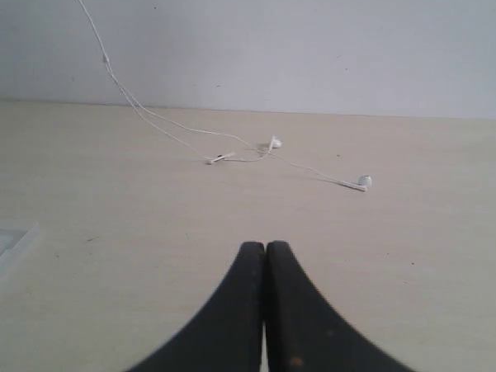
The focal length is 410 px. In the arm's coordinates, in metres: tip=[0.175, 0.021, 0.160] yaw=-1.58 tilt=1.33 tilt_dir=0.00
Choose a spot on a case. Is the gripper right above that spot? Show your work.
Case: pixel (16, 240)
Where the gripper would land: below the image
Offset right in the image ≈ -0.246 m
Offset up in the image ≈ 0.215 m
Image right, in the arm's axes = (cos(yaw), sin(yaw)) = (cos(-1.58), sin(-1.58)) = (-0.009, -1.000)
Image up, in the arm's axes = (-sin(yaw), cos(yaw)) = (1.000, -0.009)
Move = offset right × image right + offset up × image up = -0.246 × (-0.009, -1.000) + 0.215 × (1.000, -0.009) = (0.217, 0.244) m
Target = tip + move = (0.175, 0.021) + (0.217, 0.244) = (0.392, 0.265) m
Length of the move = √(0.217² + 0.244²) = 0.327 m
Lined up (within 0.02 m)? 0.327 ≥ 0.02, so no
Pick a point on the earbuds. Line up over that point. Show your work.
Earbuds: pixel (363, 181)
Where the gripper would land: below the image
Offset right in the image ≈ 0.131 m
Offset up in the image ≈ 0.328 m
Image right, in the arm's axes = (cos(yaw), sin(yaw)) = (cos(-1.58), sin(-1.58)) = (-0.009, -1.000)
Image up, in the arm's axes = (-sin(yaw), cos(yaw)) = (1.000, -0.009)
Move = offset right × image right + offset up × image up = 0.131 × (-0.009, -1.000) + 0.328 × (1.000, -0.009) = (0.327, -0.134) m
Target = tip + move = (0.175, 0.021) + (0.327, -0.134) = (0.502, -0.113) m
Length of the move = √(0.327² + (-0.134)²) = 0.353 m
Lined up already (within 0.02 m)? 0.353 ≥ 0.02, so no
